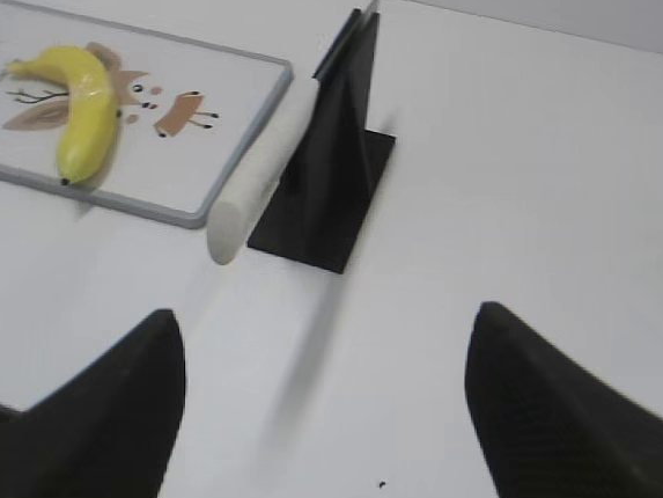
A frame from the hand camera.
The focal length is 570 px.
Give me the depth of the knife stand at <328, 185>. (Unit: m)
~0.418 metres.

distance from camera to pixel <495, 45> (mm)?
~592 millimetres.

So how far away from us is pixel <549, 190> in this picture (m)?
~0.473 metres.

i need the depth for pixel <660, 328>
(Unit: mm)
~398 millimetres.

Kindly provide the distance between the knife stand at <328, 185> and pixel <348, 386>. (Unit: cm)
~14.5 centimetres.

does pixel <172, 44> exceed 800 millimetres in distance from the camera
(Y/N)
N.

